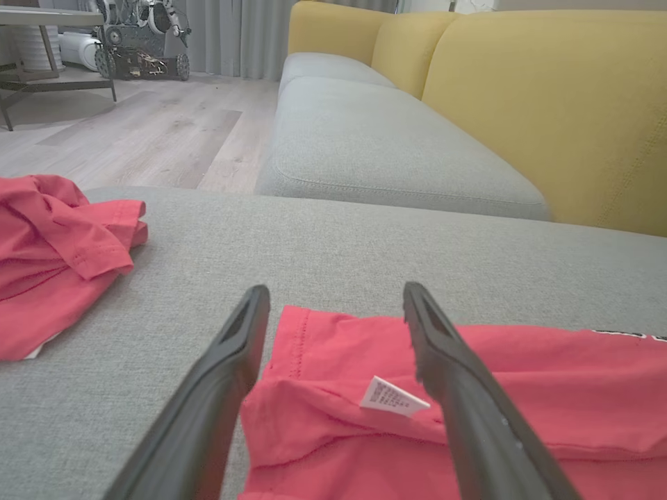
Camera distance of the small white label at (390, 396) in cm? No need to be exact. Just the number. 15
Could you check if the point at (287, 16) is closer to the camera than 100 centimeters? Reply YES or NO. NO
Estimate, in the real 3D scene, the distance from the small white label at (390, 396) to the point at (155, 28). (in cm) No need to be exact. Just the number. 348
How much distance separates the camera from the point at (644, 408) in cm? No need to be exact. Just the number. 18
